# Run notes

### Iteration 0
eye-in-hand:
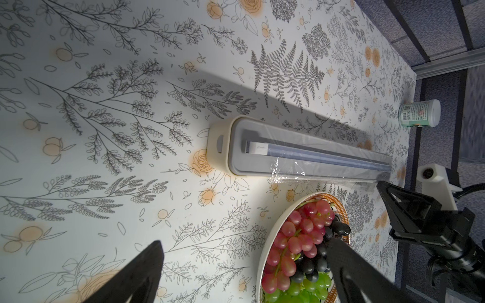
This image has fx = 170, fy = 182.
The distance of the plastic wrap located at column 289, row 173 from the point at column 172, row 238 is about 138 mm.

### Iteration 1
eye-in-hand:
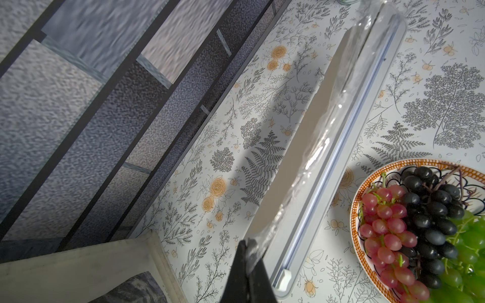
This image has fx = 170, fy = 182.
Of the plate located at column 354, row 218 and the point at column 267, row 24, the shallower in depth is the plate located at column 354, row 218.
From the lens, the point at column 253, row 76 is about 451 mm away.
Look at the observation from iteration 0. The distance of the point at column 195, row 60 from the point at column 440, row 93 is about 780 mm.
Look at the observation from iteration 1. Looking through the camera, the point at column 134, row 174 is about 392 mm away.

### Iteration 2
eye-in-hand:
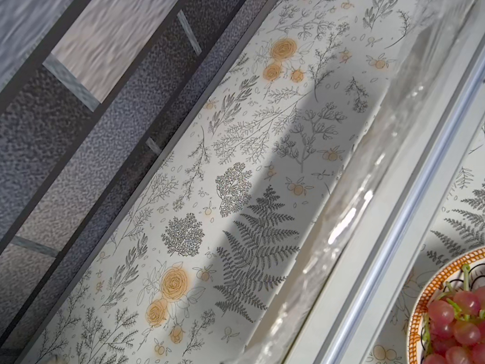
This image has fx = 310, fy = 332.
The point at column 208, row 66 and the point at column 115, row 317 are 387 mm apart.
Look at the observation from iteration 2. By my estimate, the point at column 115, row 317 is 383 mm from the camera.

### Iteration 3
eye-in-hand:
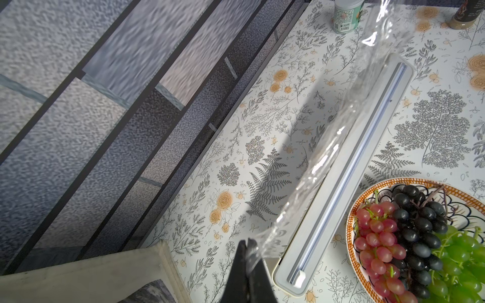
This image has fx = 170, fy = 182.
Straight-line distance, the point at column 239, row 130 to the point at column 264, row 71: 194 mm.
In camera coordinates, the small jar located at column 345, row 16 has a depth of 430 mm.
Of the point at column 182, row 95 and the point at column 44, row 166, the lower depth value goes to the point at column 44, row 166.

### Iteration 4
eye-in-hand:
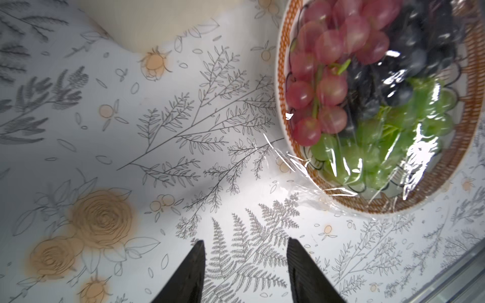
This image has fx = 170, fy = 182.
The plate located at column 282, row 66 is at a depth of 115 mm.
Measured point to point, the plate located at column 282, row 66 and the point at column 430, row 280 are 309 mm apart.
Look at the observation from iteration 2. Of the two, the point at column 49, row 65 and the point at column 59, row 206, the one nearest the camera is the point at column 49, row 65.

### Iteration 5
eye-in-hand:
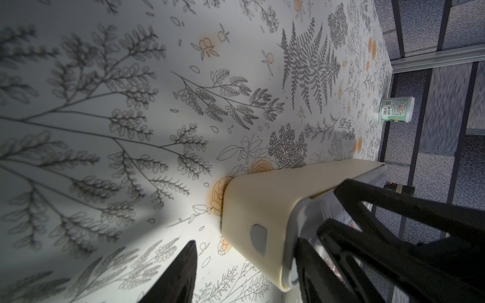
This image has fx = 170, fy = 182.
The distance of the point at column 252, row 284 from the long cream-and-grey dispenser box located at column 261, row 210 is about 117 mm.
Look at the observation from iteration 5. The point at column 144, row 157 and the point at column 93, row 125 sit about 25 mm from each other.
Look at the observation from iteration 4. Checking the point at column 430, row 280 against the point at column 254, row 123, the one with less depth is the point at column 254, row 123.
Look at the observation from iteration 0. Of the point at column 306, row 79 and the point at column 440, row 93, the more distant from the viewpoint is the point at column 440, row 93.
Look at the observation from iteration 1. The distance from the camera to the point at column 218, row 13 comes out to 385 mm.
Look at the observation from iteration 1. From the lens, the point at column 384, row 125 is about 314 mm away.
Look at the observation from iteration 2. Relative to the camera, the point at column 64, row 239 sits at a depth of 411 mm.
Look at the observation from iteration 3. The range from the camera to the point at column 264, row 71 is 518 mm.
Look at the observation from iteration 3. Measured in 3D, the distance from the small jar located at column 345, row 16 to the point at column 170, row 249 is 698 mm.
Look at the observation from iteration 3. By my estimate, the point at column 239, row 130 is 473 mm from the camera.
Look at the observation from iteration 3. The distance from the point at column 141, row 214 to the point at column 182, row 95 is 306 mm.
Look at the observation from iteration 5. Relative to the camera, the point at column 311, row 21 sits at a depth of 188 mm.
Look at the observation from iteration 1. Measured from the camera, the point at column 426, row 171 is 233 mm away.
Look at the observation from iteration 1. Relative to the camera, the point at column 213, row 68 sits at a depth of 437 mm.
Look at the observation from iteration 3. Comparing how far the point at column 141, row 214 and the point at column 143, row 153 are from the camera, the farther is the point at column 141, row 214.
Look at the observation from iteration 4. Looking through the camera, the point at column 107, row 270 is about 134 mm away.
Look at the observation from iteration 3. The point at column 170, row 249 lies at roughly 416 mm from the camera.
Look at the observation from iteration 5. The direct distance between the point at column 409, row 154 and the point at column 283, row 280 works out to 739 mm.
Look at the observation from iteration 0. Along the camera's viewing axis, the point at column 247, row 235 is 230 mm out.
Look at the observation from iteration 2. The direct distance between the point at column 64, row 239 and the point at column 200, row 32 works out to 349 mm.
